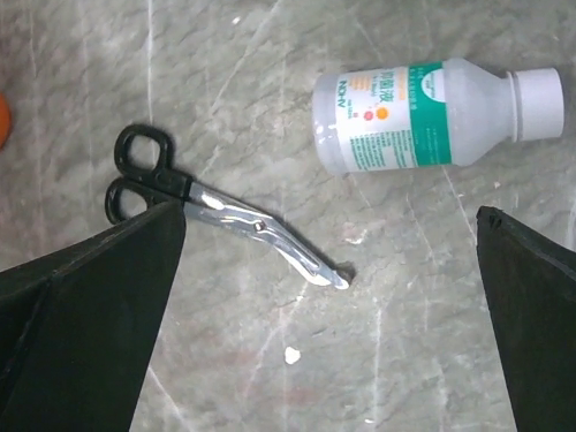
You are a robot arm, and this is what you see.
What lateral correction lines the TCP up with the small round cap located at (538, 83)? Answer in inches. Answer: The left/right displacement of the small round cap located at (538, 83) relative to the tool tip is 3.2 inches right.
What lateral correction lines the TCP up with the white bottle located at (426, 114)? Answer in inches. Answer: The left/right displacement of the white bottle located at (426, 114) relative to the tool tip is 1.5 inches right.
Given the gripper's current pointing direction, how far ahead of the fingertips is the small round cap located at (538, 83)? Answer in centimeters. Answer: Projected onto the approach axis, the distance from the fingertips to the small round cap located at (538, 83) comes to 6.5 centimeters.
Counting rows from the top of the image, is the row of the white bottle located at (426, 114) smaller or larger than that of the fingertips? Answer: The row number is smaller for the white bottle located at (426, 114).
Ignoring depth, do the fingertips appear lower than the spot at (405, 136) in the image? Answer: Yes.
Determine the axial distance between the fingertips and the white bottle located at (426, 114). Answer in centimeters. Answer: Along the gripper's pointing direction, the white bottle located at (426, 114) lies ahead of the fingertips by 5.6 centimeters.
